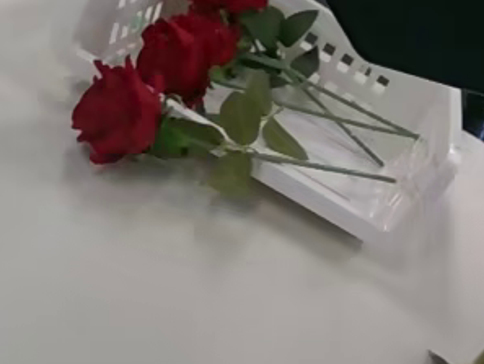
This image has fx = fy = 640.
Is the red flower seen at 116,113's width under 50 mm? Return a boolean.
False
Need the closer of the red flower seen at 116,113 and the red bloom seen at 168,54 to the camera.
Should be the red flower.
Can you tell whether the red bloom seen at 168,54 is broader than 46 mm? Return a boolean.
True
